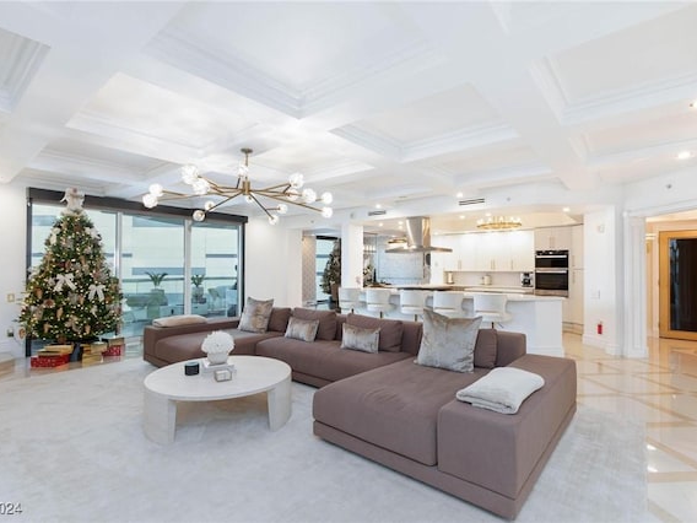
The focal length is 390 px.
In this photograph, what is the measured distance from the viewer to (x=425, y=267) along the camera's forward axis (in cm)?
1073

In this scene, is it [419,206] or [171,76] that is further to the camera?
[419,206]

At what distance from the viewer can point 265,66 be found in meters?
2.77

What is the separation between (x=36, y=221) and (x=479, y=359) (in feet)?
22.5

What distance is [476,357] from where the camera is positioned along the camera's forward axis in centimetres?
368

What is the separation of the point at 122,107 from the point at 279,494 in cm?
345

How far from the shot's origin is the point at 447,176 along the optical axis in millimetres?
5647

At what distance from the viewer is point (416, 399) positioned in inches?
107

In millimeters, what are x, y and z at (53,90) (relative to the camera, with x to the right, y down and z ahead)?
(-2135, -1238, 2773)

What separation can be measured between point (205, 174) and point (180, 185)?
0.83 m

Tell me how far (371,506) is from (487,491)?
0.66 m

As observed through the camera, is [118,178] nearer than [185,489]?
No

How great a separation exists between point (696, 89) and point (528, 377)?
242cm

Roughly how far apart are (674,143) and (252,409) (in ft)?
17.2

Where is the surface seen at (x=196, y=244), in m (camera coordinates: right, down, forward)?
(-3.24, -0.35, 8.23)

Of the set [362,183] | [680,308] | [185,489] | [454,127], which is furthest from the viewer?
[680,308]

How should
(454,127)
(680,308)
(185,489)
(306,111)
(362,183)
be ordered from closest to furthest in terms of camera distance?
(185,489) < (306,111) < (454,127) < (362,183) < (680,308)

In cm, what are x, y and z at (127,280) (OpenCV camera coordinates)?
(-408, 35, 708)

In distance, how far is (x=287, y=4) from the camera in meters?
2.12

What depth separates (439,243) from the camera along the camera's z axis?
10.5 meters

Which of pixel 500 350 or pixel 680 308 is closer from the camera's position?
pixel 500 350

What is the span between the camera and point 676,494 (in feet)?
7.83

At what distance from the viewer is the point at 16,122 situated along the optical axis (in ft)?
11.0
